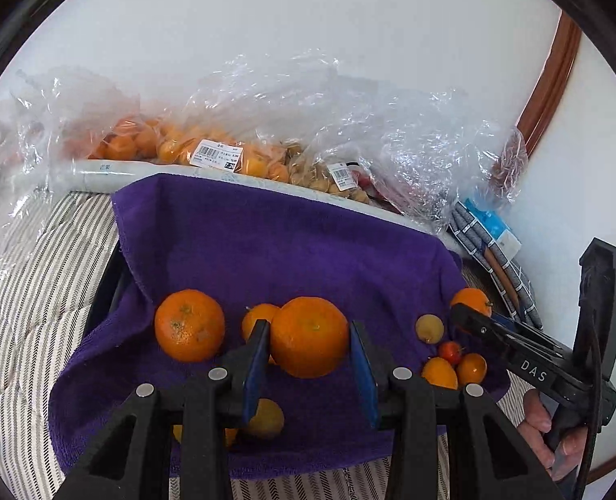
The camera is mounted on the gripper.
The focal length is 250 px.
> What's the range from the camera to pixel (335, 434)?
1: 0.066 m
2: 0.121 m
2
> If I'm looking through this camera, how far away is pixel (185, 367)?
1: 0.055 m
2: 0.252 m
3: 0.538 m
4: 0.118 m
4
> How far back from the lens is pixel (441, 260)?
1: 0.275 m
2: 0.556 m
1
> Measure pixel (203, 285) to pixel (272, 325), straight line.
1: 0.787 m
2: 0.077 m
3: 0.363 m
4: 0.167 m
2
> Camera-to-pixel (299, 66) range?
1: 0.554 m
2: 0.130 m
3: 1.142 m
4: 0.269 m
4
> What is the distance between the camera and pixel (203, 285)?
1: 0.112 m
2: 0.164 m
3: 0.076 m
2
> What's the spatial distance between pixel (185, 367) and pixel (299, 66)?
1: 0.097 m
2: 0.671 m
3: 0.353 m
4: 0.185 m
3
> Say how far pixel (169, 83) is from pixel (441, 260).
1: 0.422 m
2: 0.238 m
1
